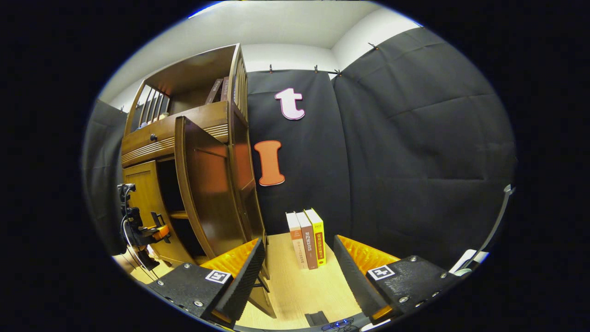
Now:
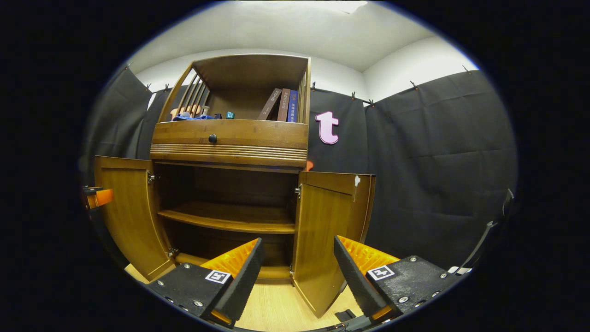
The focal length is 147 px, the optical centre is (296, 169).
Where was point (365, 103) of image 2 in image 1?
[331, 74]
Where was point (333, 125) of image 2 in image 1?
[297, 100]
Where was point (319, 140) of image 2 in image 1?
[283, 118]
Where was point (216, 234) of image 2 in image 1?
hidden
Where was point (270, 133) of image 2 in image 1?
[195, 118]
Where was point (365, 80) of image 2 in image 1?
[335, 55]
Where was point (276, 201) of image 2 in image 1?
hidden
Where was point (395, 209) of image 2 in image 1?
[384, 179]
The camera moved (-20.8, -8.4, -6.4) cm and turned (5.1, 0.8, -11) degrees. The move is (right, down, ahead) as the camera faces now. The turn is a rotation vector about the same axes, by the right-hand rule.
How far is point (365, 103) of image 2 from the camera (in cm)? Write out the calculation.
In image 1: (331, 74)
Lens distortion: too large to triangulate
Depth by eye ~ 129.2 cm
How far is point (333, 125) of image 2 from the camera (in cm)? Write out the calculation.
In image 1: (297, 100)
Lens distortion: too large to triangulate
Depth by eye ~ 112.1 cm
